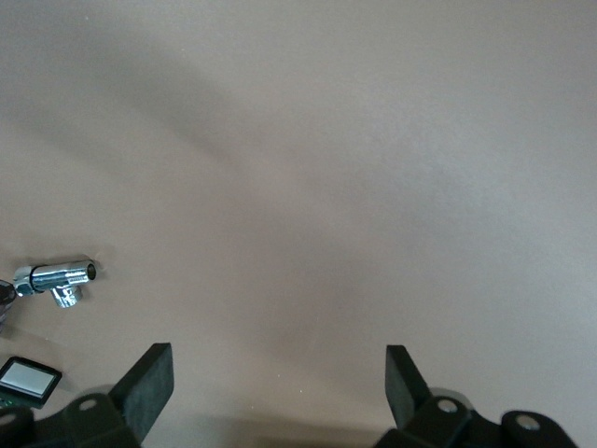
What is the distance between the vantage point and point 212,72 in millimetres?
256

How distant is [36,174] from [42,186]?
0.01 m

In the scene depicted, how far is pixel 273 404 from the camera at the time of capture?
41.2cm

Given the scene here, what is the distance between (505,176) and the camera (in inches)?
12.13

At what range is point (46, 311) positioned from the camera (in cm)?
33.4

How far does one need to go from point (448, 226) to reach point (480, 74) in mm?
127

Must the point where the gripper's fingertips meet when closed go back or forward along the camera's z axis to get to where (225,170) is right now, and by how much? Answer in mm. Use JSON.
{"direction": "forward", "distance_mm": 124}

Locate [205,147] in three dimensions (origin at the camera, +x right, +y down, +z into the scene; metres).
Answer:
(-0.074, -0.063, 0.279)

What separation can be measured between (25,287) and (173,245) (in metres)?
0.12

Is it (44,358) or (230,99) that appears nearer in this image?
(230,99)

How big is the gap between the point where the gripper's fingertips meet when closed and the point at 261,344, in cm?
21.7

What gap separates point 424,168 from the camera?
30.0 cm

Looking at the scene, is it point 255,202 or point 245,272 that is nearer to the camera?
point 255,202

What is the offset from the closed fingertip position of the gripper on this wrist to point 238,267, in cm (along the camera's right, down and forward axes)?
(-4.7, -2.6, 16.5)

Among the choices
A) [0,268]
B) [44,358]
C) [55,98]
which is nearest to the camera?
[55,98]

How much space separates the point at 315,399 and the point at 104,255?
0.899 feet

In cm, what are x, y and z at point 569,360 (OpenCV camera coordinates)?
(31.1, 15.4, 41.6)

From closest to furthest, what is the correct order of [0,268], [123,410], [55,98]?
[123,410]
[55,98]
[0,268]

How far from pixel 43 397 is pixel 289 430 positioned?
264mm

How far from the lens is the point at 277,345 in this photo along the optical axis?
37.3cm

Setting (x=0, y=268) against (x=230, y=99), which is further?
(x=0, y=268)

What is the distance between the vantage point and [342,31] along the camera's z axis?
0.824ft

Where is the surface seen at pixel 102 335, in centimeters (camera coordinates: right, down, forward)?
(-19.5, 10.5, 35.1)

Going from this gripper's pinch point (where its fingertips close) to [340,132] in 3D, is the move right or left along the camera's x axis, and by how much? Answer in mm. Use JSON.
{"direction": "right", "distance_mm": 40}

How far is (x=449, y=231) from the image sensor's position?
328 millimetres

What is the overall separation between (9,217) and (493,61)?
399 millimetres

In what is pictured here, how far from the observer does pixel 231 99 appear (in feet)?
0.87
